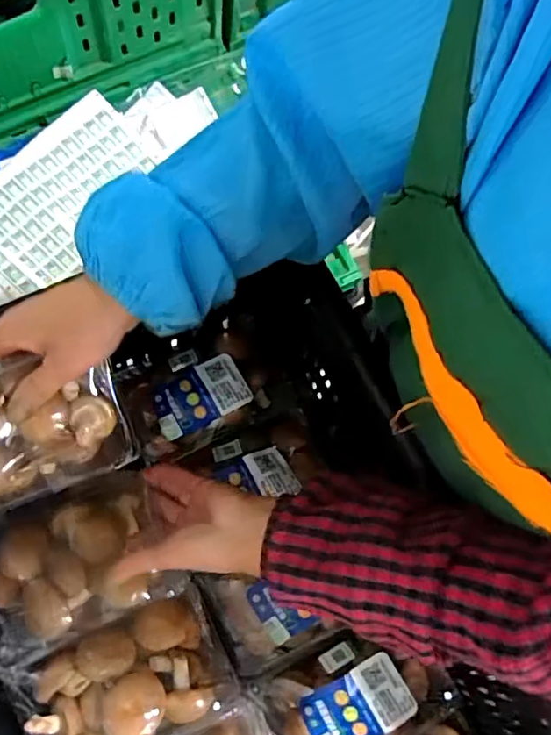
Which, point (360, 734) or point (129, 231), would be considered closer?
point (129, 231)

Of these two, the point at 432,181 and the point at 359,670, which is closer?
the point at 432,181

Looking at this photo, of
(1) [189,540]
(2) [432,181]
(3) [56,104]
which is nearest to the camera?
(2) [432,181]

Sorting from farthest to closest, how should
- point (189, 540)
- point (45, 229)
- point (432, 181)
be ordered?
point (45, 229) → point (189, 540) → point (432, 181)

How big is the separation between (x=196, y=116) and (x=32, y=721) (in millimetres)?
789

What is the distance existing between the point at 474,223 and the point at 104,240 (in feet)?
0.723

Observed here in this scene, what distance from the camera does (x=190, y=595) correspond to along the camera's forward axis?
459mm

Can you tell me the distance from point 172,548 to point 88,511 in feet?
0.309

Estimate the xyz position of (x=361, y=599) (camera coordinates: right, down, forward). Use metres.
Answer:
(0.052, 0.148, 0.342)

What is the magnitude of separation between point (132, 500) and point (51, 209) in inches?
17.73

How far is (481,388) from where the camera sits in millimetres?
272

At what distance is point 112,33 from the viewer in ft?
2.593

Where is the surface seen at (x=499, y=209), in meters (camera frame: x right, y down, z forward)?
(0.082, -0.056, 0.231)

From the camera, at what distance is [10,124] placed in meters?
0.819

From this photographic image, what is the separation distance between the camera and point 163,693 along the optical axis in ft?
1.346

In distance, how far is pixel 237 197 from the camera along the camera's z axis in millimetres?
364

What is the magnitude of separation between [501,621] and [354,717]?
24.5 cm

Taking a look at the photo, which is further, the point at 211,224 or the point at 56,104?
the point at 56,104

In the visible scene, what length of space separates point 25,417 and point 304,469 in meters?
0.287

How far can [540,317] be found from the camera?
8.98 inches

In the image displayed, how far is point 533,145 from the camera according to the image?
211 mm

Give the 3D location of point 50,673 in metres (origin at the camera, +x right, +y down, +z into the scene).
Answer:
(-0.190, 0.259, 0.422)

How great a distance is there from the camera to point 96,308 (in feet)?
1.240
